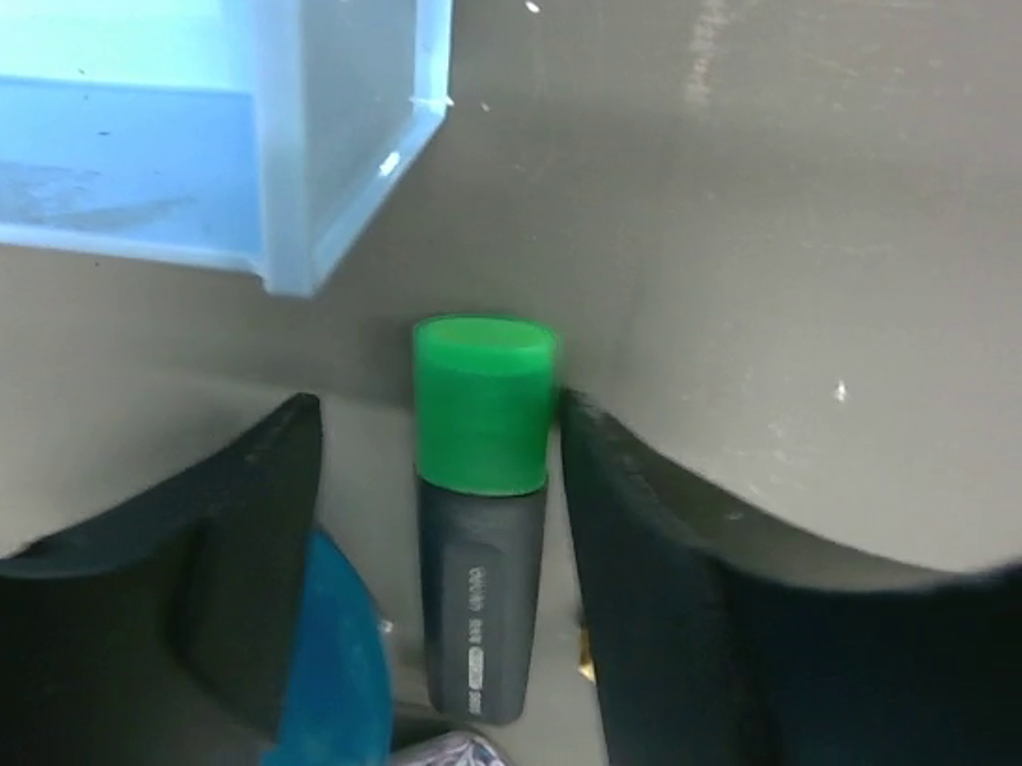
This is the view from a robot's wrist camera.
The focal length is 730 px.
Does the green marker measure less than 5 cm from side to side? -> yep
